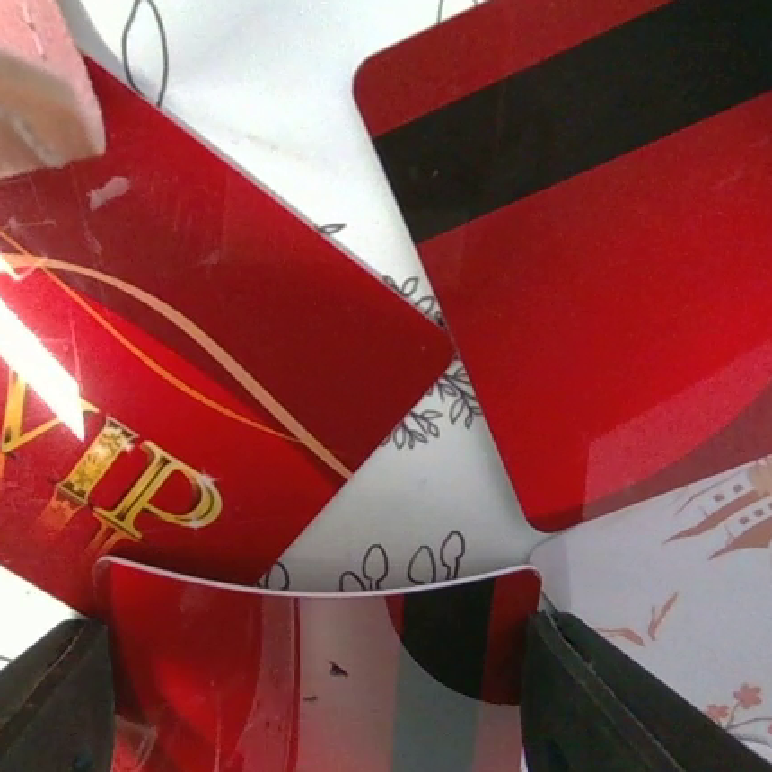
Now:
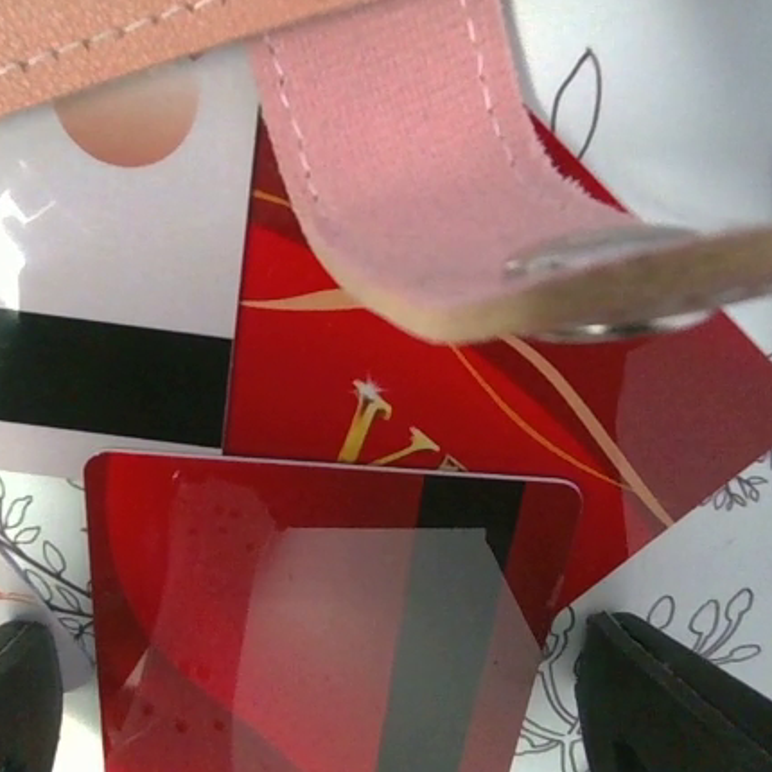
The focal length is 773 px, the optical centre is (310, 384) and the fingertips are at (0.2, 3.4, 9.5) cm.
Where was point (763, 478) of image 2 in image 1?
[438, 411]
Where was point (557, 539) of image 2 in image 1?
[241, 499]
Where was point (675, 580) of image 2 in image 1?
[379, 527]
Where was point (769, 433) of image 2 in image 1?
[424, 362]
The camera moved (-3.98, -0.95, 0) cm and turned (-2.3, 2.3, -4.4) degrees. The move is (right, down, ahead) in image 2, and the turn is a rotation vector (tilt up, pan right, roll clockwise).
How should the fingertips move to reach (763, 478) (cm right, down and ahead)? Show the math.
Same point in image 1: (438, 411)
Lens distortion: small
Without the rotation = (438, 411) rotated by (2.3, -2.3, 4.4) degrees = (405, 388)
Disparity in x = 405 - 763 = -358 px
Pixels from centre = 405 - 310 = 95 px
Depth = (focal length × move right - pixels from centre × move ahead) / disparity = (773 × (-3.98) - 95 × 0) / (-358) = (-3076.54 - 0) / (-358) = -3076.54 / (-358) = 8.6 cm
Right of the camera = (x - centre x) × depth / focal length = (763 - 310) × 8.6 / 773 = 5.0 cm
Down from the camera = (y - centre y) × depth / focal length = (478 - 384) × 8.6 / 773 = 1.0 cm
Offset = (right, down, depth) - fingertips = (5.0, 1.0, 8.6) - (0.2, 3.4, 9.5) = (4.8, -2.4, -0.9) cm
Between the fingers? no
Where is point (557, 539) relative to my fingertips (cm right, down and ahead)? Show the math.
Same point in image 1: (241, 499)
Lens distortion: small
Without the rotation = (241, 499) rotated by (2.3, -2.3, 4.4) degrees = (203, 461)
Disparity in x = 203 - 557 = -354 px
Pixels from centre = 203 - 310 = -107 px
Depth = (focal length × move right - pixels from centre × move ahead) / disparity = (773 × (-3.98) - (-107) × 0) / (-354) = (-3076.54 - 0) / (-354) = -3076.54 / (-354) = 8.7 cm
Right of the camera = (x - centre x) × depth / focal length = (557 - 310) × 8.7 / 773 = 2.8 cm
Down from the camera = (y - centre y) × depth / focal length = (539 - 384) × 8.7 / 773 = 1.7 cm
Offset = (right, down, depth) - fingertips = (2.8, 1.7, 8.7) - (0.2, 3.4, 9.5) = (2.6, -1.7, -0.8) cm
Between the fingers? maybe
